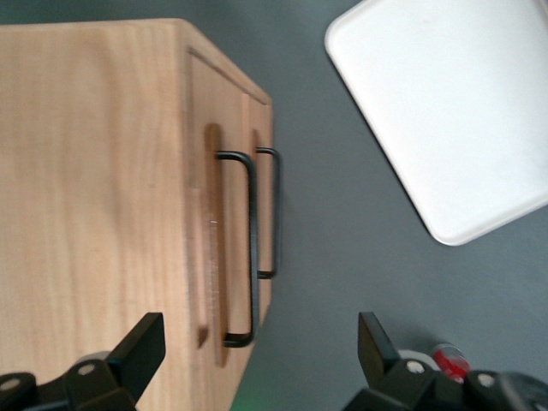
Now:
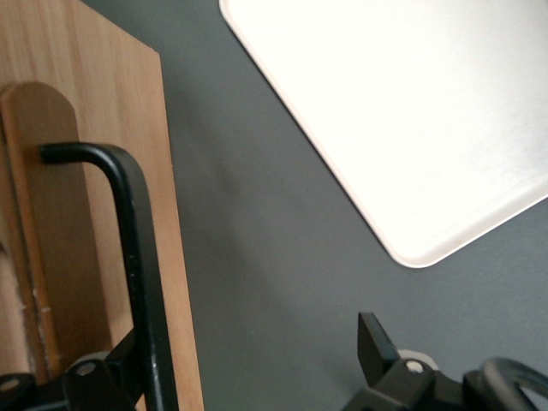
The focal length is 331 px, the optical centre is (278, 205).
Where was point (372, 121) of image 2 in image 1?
[427, 136]
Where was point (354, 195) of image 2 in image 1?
[408, 188]
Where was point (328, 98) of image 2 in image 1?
[397, 116]
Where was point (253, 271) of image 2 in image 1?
[325, 239]
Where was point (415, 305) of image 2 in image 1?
[444, 273]
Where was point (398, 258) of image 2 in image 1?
[436, 236]
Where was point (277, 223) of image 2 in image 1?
[348, 205]
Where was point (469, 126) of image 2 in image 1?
[498, 145]
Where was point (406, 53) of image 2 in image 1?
[458, 89]
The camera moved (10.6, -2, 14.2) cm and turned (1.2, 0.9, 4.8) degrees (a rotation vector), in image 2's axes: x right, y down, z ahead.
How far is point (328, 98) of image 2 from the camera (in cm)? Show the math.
Same point in image 1: (397, 116)
Lens distortion: small
Corrected for the turn = (397, 116) rotated by (-1.2, -0.9, -4.8) degrees = (383, 115)
Shift in x = 383 - 328 = 55 px
Pixels from centre = 383 - 278 = 105 px
Depth = (focal length * move right - pixels from centre * move ahead) / shift = (331 * 10.6 - 105 * 14.2) / 55 = (3508.6 - 1491) / 55 = 2017.6 / 55 = 36.7 cm
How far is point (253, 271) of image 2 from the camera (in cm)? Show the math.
Same point in image 1: (325, 239)
Lens distortion: small
Corrected for the turn = (325, 239) rotated by (-1.2, -0.9, -4.8) degrees = (323, 242)
Shift in x = 323 - 253 = 70 px
Pixels from centre = 323 - 278 = 45 px
Depth = (focal length * move right - pixels from centre * move ahead) / shift = (331 * 10.6 - 45 * 14.2) / 70 = (3508.6 - 639) / 70 = 2869.6 / 70 = 41.0 cm
